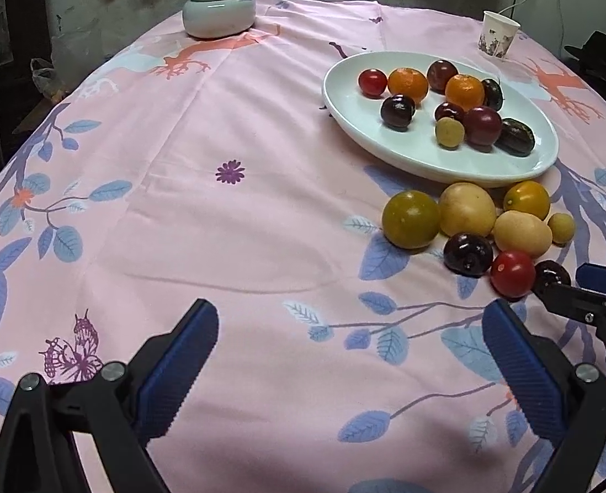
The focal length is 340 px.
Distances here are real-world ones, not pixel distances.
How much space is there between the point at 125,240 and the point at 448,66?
0.383m

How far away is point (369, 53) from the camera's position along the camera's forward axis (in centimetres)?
36.1

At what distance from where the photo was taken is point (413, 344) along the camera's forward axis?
0.181 metres

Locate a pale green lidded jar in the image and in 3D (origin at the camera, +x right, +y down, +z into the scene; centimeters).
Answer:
[219, 9], at (-15.7, -38.9, 46.0)

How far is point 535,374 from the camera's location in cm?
7.0

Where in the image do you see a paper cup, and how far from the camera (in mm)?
(499, 36), 429 mm

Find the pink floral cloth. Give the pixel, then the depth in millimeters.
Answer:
(238, 215), 245 millimeters

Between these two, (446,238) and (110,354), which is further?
(446,238)

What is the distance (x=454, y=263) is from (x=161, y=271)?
0.190 meters

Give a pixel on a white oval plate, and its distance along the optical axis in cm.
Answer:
(349, 98), 33.1 cm

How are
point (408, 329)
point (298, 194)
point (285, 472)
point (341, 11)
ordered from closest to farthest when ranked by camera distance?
1. point (285, 472)
2. point (408, 329)
3. point (298, 194)
4. point (341, 11)

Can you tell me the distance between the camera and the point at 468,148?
0.952ft

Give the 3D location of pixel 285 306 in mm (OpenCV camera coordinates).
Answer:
(-11, 36, 199)

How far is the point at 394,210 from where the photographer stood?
0.679 ft

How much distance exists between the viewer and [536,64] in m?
0.465

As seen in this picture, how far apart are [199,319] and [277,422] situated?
83 mm

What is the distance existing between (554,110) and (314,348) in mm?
461

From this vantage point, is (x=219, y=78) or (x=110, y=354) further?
(x=219, y=78)

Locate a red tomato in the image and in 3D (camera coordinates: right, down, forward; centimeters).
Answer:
[514,272], at (12.9, 2.0, 18.1)

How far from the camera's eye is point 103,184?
26.4cm

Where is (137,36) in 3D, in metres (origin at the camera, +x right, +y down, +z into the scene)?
(-0.723, -0.821, 1.083)

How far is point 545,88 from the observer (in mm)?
397
